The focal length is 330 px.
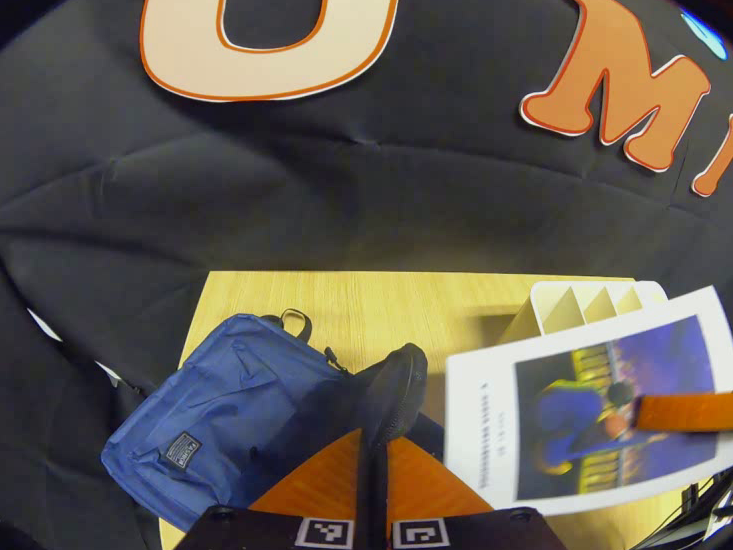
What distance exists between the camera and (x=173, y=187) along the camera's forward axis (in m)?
0.390

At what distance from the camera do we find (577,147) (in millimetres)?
359

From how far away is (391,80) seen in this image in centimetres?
29.3

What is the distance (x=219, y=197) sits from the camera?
43.2 cm

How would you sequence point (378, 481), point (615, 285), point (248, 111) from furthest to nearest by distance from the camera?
point (615, 285)
point (248, 111)
point (378, 481)

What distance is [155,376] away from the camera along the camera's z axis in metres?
0.635

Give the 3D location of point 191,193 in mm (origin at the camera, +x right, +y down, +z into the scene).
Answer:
(-257, -141, 410)

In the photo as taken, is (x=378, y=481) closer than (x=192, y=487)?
Yes

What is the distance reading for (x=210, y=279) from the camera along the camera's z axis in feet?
1.980

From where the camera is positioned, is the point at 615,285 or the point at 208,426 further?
the point at 615,285

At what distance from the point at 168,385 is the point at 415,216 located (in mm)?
448

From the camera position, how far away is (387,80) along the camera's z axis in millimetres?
293

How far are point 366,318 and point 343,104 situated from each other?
40.2cm

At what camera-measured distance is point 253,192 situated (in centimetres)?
43.6

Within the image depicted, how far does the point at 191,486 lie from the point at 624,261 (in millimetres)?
1012

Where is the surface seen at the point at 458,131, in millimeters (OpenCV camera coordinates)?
(115, -207, 355)

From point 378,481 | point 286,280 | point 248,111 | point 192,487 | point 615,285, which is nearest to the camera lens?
point 378,481

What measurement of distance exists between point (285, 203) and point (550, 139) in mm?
401

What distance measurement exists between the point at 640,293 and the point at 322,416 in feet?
1.896

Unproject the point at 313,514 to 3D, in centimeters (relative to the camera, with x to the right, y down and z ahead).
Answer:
(-1.6, 7.8, 6.7)

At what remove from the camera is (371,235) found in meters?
0.541

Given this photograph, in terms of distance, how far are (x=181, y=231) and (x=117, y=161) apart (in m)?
0.188

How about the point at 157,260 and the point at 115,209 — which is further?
the point at 157,260
